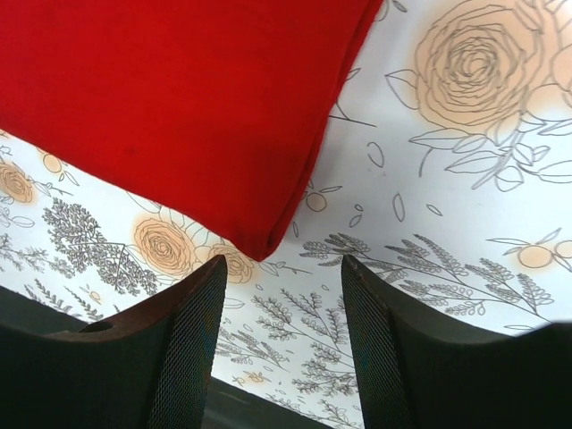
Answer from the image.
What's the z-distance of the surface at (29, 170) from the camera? 8.0 inches.
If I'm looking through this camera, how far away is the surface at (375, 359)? 3.7 inches.
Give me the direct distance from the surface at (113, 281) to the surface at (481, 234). 8.5 inches.
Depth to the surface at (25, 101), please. 6.6 inches.
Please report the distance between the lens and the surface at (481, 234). 5.5 inches.
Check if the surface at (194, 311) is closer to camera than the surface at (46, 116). Yes.
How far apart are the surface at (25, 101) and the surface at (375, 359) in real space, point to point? 7.5 inches.
